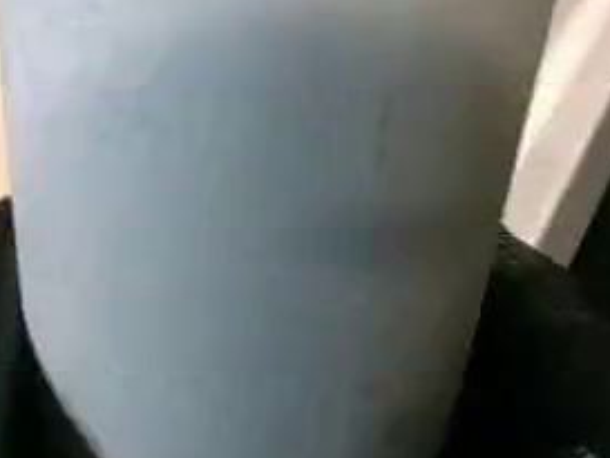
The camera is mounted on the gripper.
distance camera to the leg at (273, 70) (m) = 0.059
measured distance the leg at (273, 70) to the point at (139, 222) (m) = 0.015
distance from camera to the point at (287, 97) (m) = 0.060
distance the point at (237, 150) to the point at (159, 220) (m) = 0.008
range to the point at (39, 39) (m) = 0.063
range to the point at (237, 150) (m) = 0.062
